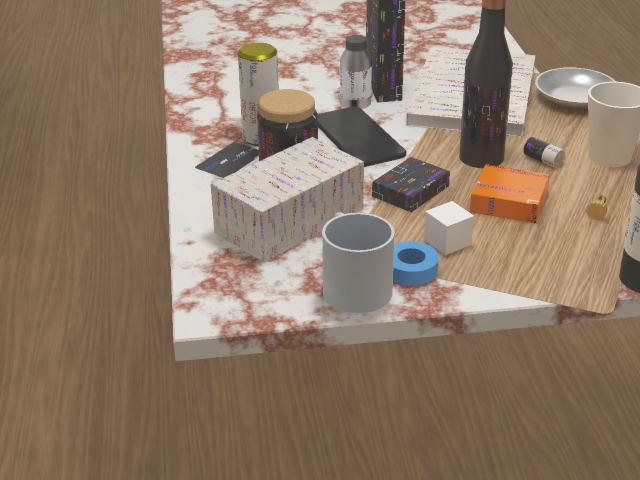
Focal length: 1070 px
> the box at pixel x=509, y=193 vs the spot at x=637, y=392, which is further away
The spot at x=637, y=392 is the farther one.
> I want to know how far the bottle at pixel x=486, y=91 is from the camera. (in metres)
Roughly 1.35 m.
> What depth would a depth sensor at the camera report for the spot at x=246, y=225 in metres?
1.23 m, roughly.
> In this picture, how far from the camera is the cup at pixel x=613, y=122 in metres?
Close to 1.36 m.
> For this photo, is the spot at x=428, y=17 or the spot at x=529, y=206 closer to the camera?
The spot at x=529, y=206 is nearer the lens.
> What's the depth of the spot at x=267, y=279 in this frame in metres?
It's roughly 1.20 m from the lens.
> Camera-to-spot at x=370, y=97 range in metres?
The camera is 1.57 m from the spot at x=370, y=97.
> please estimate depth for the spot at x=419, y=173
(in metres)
I'd estimate 1.35 m.
